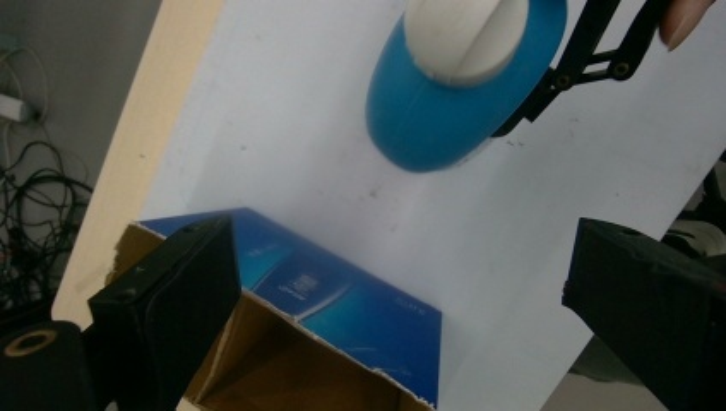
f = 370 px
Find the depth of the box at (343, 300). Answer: Approximately 30.9 centimeters.
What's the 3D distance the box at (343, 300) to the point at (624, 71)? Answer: ~24.1 centimeters
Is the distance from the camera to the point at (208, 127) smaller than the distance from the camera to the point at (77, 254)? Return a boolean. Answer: True
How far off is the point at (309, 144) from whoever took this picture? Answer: About 40.1 centimeters.
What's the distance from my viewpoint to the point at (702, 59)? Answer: Maybe 32.3 centimeters.
